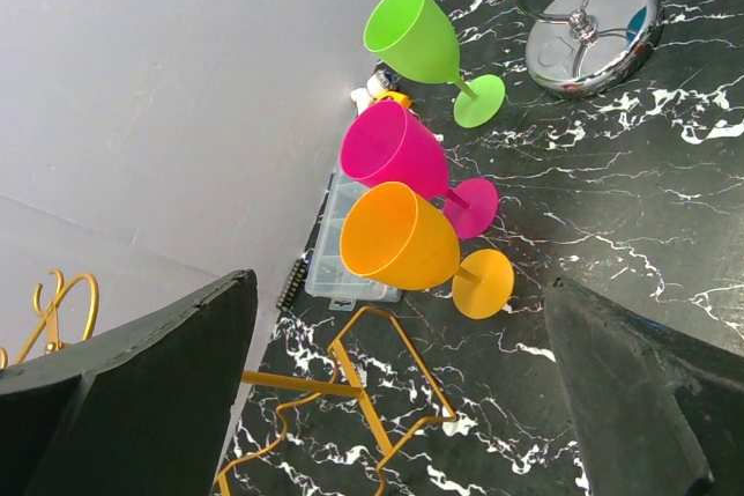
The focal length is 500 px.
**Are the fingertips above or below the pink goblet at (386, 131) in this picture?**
The fingertips appear below the pink goblet at (386, 131) in the picture.

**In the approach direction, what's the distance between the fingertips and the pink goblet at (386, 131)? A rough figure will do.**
Depth-wise, along the approach, the pink goblet at (386, 131) lies in front of the fingers by 30 cm.

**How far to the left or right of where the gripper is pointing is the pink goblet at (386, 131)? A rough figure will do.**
Taken left-right from the claw, the pink goblet at (386, 131) is located 2 cm to the left.

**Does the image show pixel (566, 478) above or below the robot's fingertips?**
Pixel (566, 478) appears below the robot's fingertips in the image.

